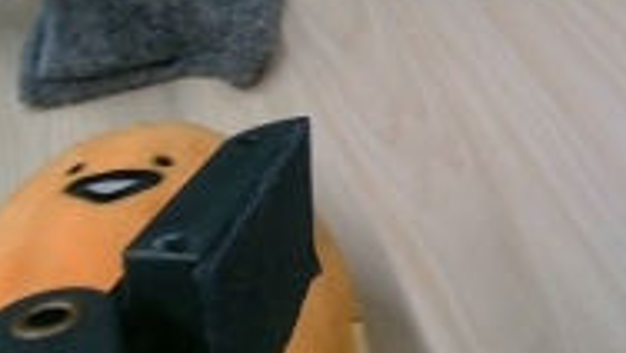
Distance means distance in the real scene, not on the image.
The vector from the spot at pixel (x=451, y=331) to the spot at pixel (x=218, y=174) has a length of 8 inches.
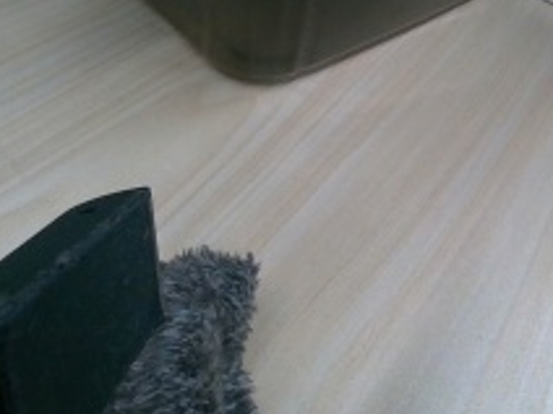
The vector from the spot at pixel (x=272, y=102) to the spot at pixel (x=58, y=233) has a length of 7 inches.
